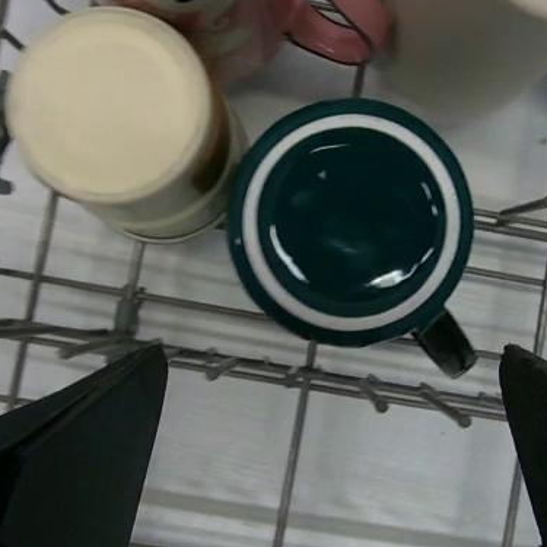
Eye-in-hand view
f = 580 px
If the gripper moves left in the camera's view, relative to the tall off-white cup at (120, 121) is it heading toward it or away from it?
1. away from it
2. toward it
2
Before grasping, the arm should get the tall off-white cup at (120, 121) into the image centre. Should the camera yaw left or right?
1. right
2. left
2
